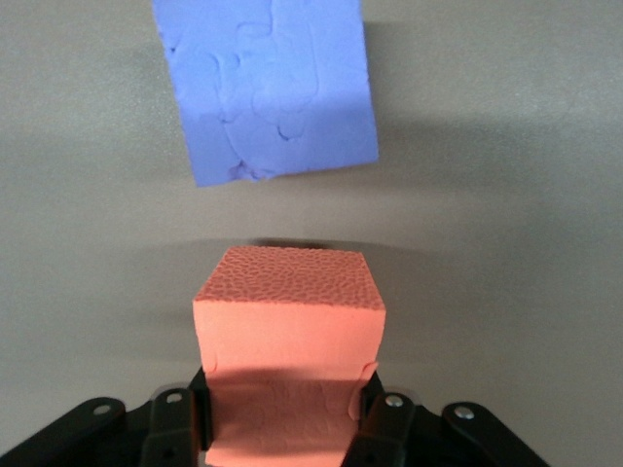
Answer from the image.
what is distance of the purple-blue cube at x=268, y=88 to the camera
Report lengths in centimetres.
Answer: It's 11.7 centimetres away.
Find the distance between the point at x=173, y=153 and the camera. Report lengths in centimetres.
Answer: 18.0 centimetres from the camera.
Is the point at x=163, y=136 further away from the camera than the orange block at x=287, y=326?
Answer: Yep.
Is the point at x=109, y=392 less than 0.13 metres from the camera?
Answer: Nope.
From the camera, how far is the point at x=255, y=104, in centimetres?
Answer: The point at x=255, y=104 sits about 11.8 centimetres away.
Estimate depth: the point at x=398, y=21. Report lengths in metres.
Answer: That's 0.163 metres.
